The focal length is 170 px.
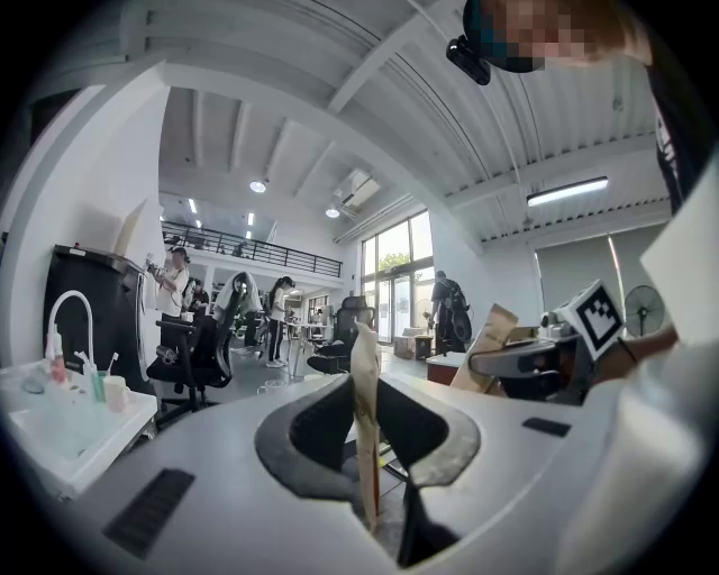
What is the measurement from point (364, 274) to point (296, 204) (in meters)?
4.053

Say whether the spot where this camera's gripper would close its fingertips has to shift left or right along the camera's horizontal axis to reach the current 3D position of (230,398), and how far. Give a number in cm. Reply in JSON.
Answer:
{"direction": "left", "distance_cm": 129.7}

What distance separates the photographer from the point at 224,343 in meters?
1.009

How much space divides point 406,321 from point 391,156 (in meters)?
4.443

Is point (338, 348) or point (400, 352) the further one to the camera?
point (400, 352)

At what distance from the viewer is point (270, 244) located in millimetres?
5645

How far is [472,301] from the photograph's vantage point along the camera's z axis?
11.202 ft

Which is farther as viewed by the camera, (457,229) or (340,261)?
(340,261)

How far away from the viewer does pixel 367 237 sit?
6624mm

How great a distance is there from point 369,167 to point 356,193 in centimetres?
92.9

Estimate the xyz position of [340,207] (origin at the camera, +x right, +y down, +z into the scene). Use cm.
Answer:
(-76.7, -302.8, 588.5)

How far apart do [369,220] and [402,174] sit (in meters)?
4.361

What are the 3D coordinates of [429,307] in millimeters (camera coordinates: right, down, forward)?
(1852, 502, 4414)

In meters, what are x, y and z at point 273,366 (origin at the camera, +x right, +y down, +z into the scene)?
(-1.455, 1.290, 2.470)

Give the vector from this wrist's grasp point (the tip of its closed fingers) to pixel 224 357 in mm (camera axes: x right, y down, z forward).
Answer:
(-989, 440, 853)

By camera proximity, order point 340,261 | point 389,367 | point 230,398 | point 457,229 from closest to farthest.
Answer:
point 230,398, point 457,229, point 389,367, point 340,261

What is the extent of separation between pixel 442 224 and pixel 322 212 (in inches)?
194.99

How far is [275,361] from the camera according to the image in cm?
257.8

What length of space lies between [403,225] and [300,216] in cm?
416.4

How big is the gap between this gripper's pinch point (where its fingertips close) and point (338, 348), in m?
1.679

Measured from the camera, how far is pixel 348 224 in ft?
22.576

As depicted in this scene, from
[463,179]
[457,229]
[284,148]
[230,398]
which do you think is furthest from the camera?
[284,148]

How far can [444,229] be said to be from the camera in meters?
4.102

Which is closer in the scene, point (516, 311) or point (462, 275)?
point (516, 311)

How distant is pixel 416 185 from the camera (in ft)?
5.581

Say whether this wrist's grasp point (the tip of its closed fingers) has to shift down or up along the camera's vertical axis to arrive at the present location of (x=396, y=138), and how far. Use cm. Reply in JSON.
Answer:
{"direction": "up", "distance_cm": 155.3}

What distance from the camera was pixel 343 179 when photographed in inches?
207.11
